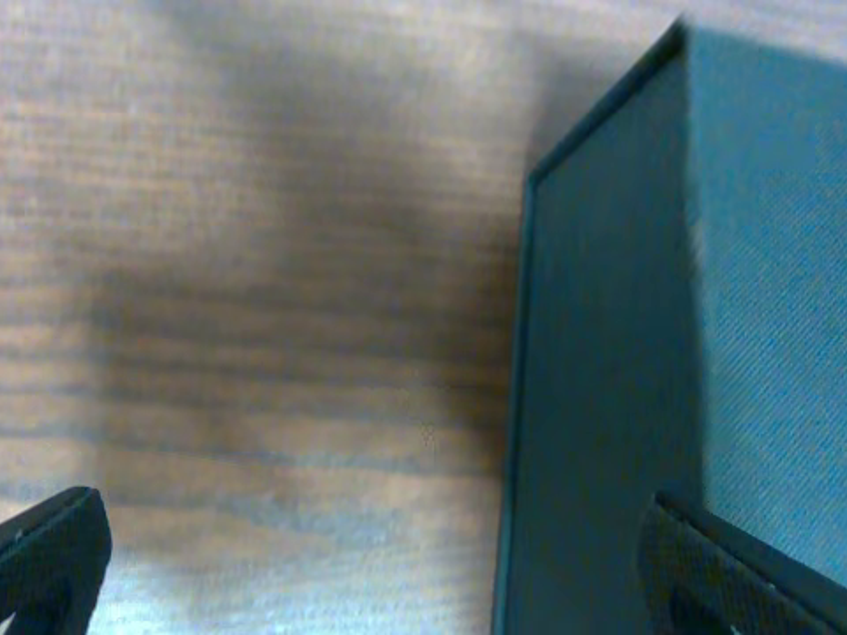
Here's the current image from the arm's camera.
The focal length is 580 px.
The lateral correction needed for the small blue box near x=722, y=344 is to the right.
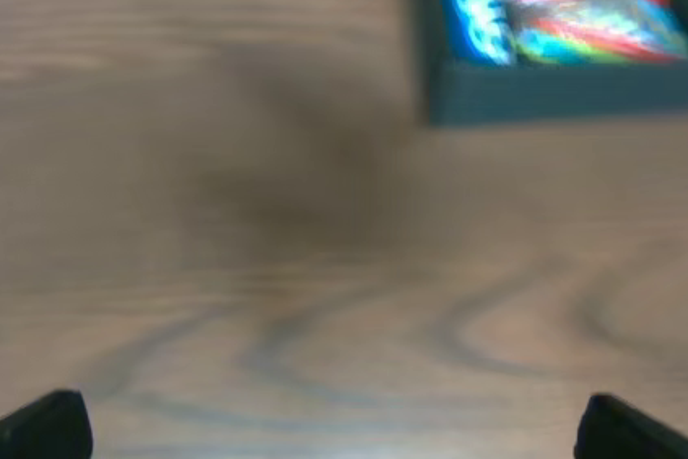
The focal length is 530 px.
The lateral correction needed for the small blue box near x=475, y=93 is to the right.
